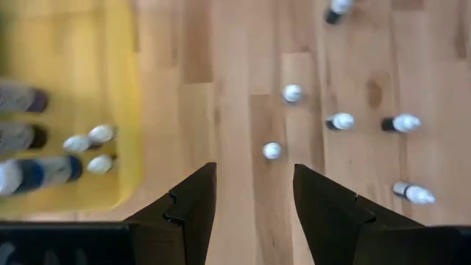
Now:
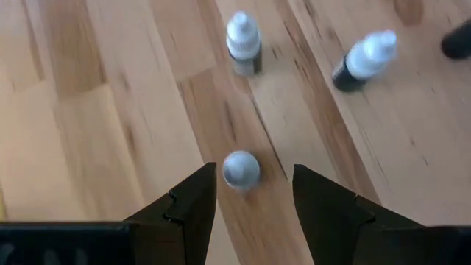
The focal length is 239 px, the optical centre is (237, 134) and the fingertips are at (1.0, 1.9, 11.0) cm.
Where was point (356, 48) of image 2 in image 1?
[338, 115]
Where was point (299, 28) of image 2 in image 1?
[320, 90]
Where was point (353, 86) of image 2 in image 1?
[333, 129]
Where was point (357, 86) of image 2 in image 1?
[335, 129]
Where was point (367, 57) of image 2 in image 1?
[341, 122]
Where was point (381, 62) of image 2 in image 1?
[346, 126]
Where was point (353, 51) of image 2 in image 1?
[337, 116]
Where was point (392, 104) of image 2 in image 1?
[348, 142]
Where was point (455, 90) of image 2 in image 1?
[378, 146]
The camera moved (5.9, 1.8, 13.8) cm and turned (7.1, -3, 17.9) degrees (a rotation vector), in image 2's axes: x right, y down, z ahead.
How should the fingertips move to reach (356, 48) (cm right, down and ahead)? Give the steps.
Same point in image 1: (338, 115)
Lens distortion: small
Corrected for the turn = (338, 115) rotated by (-7.1, 3, -17.9) degrees = (345, 112)
Shift in y = 112 − 48 = 64 px
Pixels from centre = 112 − 134 = -22 px
Depth = (focal length × move down − pixels from centre × move ahead) / shift = (239 × 1.8 − (-22) × 13.8) / 64 = (430.2 − (-303.6)) / 64 = 733.8 / 64 = 11.5 cm
Right of the camera = (x − centre x) × depth / focal length = (356 − 237) × 11.5 / 239 = 5.7 cm
Down from the camera = (y − centre y) × depth / focal length = (48 − 134) × 11.5 / 239 = -4.1 cm
From the fingertips = (right, down, depth) − fingertips = (5.7, -4.1, 11.5) − (1.0, 1.9, 11.0) = (4.7, -6.0, 0.5) cm
Between the fingers? no
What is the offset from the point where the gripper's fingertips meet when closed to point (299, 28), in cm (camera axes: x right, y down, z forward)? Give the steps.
Same point in image 1: (320, 90)
Lens distortion: small
Corrected for the turn = (320, 90) rotated by (-7.1, 3, -17.9) degrees = (319, 94)
Shift in y = 94 − 28 = 66 px
Pixels from centre = 94 − 134 = -40 px
Depth = (focal length × move down − pixels from centre × move ahead) / shift = (239 × 1.8 − (-40) × 13.8) / 66 = (430.2 − (-552)) / 66 = 982.2 / 66 = 14.9 cm
Right of the camera = (x − centre x) × depth / focal length = (299 − 237) × 14.9 / 239 = 3.9 cm
Down from the camera = (y − centre y) × depth / focal length = (28 − 134) × 14.9 / 239 = -6.6 cm
From the fingertips = (right, down, depth) − fingertips = (3.9, -6.6, 14.9) − (1.0, 1.9, 11.0) = (2.9, -8.5, 3.9) cm
Between the fingers? no
